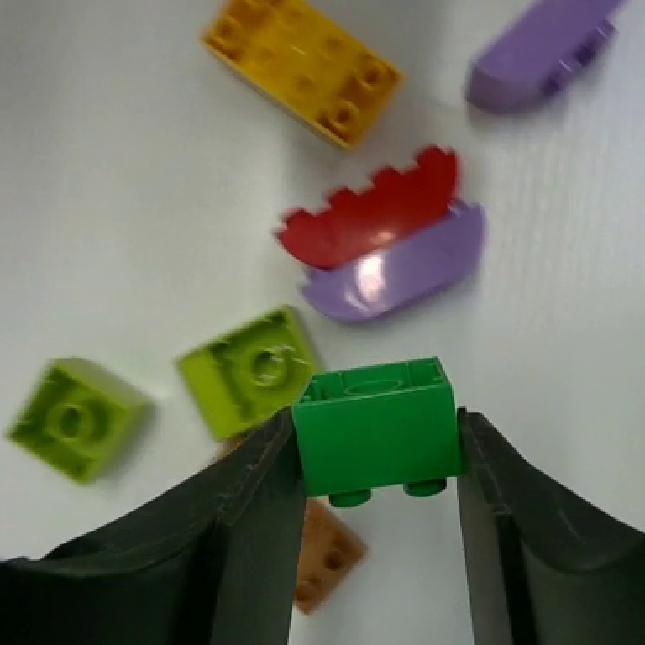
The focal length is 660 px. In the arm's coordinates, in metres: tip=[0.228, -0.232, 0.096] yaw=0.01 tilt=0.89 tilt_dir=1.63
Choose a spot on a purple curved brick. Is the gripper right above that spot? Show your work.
Purple curved brick: pixel (563, 31)
Spot straight below the gripper: (381, 425)
Gap right in the picture: about 0.052 m
Gap up in the picture: about 0.116 m
Picture right, in the arm's axes = (cos(yaw), sin(yaw)) = (cos(0.01), sin(0.01)) = (1.000, 0.010)
Picture up, in the arm's axes = (-sin(yaw), cos(yaw)) = (-0.010, 1.000)
Move = gap right * picture right + gap up * picture up = 0.052 * (1.000, 0.010) + 0.116 * (-0.010, 1.000) = (0.051, 0.117) m
New position = tip + move = (0.228, -0.232) + (0.051, 0.117) = (0.279, -0.115) m
Length of the move = sqrt(0.051^2 + 0.117^2) = 0.128 m
Lined up (within 0.02 m)? 0.128 >= 0.02, so no
